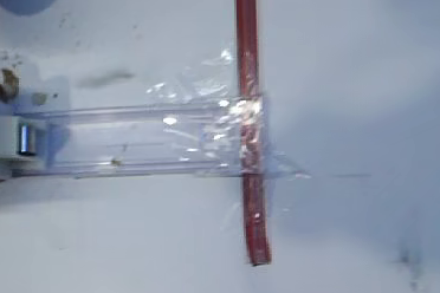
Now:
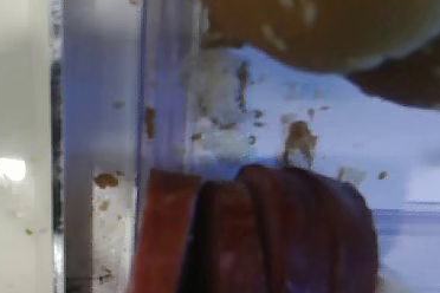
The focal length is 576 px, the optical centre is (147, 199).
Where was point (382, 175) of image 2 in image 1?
[55, 95]
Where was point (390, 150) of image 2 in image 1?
[56, 81]
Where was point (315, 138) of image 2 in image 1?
[17, 79]
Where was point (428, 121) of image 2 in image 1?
[72, 64]
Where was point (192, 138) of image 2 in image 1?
out of view
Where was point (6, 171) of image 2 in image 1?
out of view
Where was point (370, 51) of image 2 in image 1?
out of view
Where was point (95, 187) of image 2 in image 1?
out of view
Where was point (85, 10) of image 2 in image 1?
out of view
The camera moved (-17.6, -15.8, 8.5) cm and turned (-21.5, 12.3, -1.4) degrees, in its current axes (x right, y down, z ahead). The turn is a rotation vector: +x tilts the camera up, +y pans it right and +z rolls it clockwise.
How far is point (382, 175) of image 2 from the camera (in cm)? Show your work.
In image 1: (55, 95)
Lens distortion: small
Corrected for the turn = (55, 95) rotated by (21.5, -12.3, 1.4) degrees = (-101, -180)
Disparity in x = -101 − 382 = -483 px
Pixels from centre = -101 − 147 = -248 px
Depth = (focal length × move right − pixels from centre × move ahead) / disparity = (576 × (-17.6) − (-248) × 8.5) / (-483) = (-10137.6 − (-2108)) / (-483) = -8029.6 / (-483) = 16.6 cm
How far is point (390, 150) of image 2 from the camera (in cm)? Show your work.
In image 1: (56, 81)
Lens distortion: small
Corrected for the turn = (56, 81) rotated by (21.5, -12.3, 1.4) degrees = (-101, -200)
Disparity in x = -101 − 390 = -491 px
Pixels from centre = -101 − 147 = -248 px
Depth = (focal length × move right − pixels from centre × move ahead) / disparity = (576 × (-17.6) − (-248) × 8.5) / (-491) = (-10137.6 − (-2108)) / (-491) = -8029.6 / (-491) = 16.4 cm
